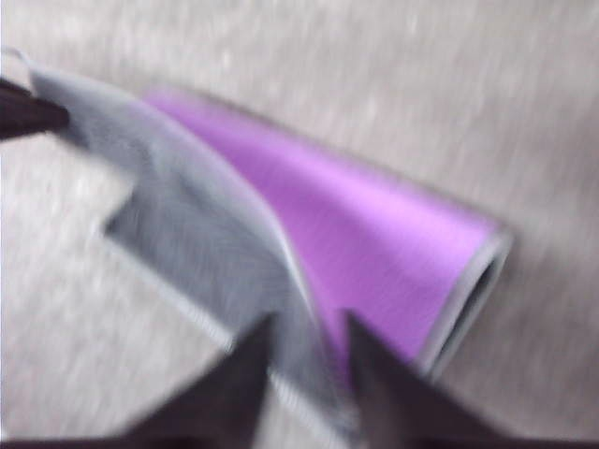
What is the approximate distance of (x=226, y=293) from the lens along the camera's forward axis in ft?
0.750

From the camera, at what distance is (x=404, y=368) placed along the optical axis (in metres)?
0.089

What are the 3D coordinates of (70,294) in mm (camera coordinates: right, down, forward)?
(-164, 49, 295)

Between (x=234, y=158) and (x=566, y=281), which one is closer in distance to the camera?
(x=566, y=281)

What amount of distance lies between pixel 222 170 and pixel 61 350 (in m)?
0.172

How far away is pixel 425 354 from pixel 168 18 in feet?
1.063

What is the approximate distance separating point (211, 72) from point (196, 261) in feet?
0.448

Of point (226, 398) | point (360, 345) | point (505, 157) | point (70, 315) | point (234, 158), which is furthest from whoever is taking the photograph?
point (70, 315)

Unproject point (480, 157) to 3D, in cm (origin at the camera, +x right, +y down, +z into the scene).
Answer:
(7.7, -2.9, 19.0)

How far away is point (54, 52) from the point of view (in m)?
0.418

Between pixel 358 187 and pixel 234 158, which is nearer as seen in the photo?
pixel 358 187

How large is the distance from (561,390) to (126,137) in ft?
0.789

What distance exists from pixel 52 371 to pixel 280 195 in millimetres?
203

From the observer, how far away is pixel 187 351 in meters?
0.234

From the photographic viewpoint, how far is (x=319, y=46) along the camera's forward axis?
0.256 metres

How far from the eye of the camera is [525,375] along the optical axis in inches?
6.22

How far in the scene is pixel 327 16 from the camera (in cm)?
26.1

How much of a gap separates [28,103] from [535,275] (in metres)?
0.235

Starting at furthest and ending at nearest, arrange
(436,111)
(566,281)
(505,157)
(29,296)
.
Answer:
(29,296)
(436,111)
(505,157)
(566,281)

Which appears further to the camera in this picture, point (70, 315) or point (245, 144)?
point (70, 315)

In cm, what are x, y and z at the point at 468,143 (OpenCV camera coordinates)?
(7.4, -3.7, 19.5)

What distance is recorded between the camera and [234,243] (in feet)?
0.745

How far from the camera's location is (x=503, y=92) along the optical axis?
0.639 feet
